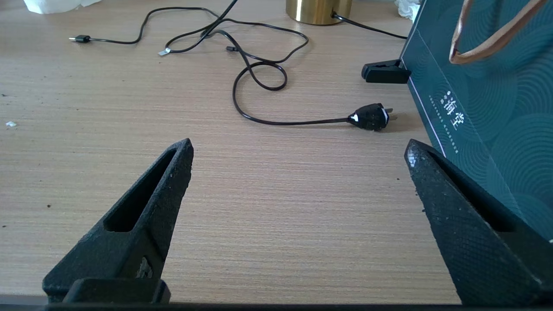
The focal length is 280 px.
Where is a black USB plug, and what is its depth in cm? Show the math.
Pixel: (371, 117)
Opposite edges: (365, 105), (377, 130)
Size in the image = sqrt((377 - 365)**2 + (130 - 105)**2) = 28 px
True size ~ 3.4 cm
Depth = focal length * true size / size in the image = 280 * 3.4 / 28 = 34.0 cm
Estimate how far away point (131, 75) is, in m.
0.41
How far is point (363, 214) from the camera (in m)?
0.28
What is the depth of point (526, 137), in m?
0.21
